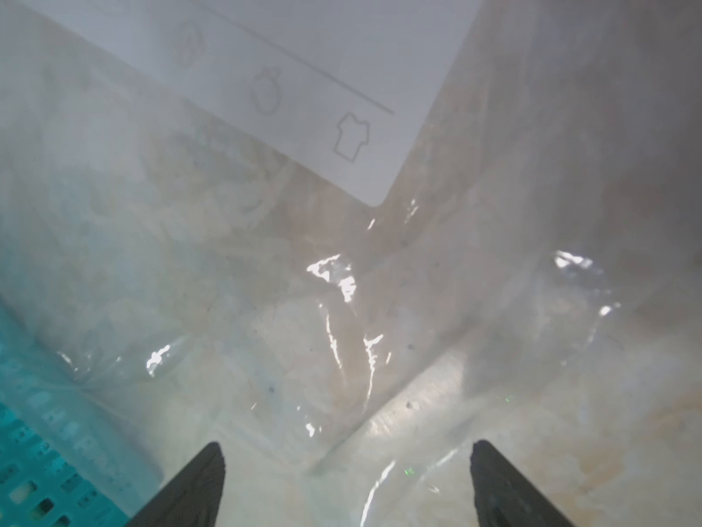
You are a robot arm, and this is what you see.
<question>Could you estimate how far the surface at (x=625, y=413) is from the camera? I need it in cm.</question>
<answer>8.9 cm</answer>
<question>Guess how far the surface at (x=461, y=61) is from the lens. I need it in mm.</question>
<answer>73 mm</answer>
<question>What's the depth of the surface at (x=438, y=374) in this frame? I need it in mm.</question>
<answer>101 mm</answer>
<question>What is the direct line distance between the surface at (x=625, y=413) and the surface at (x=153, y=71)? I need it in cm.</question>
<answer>17.7 cm</answer>
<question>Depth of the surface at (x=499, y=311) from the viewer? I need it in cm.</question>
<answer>8.9 cm</answer>
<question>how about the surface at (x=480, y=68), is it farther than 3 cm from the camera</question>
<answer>yes</answer>
